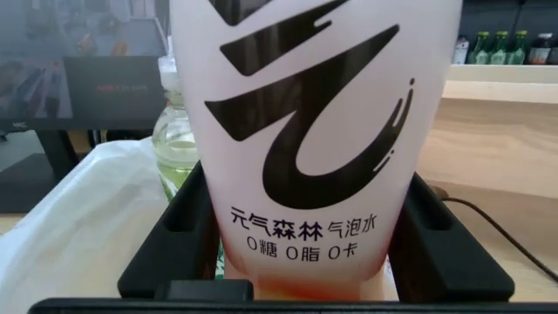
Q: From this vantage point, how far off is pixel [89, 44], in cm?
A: 40 cm
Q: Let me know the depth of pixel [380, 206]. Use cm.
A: 7 cm
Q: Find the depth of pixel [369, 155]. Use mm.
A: 63 mm
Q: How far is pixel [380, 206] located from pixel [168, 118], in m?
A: 0.16 m
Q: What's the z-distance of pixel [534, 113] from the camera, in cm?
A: 38 cm
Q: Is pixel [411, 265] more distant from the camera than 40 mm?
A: Yes
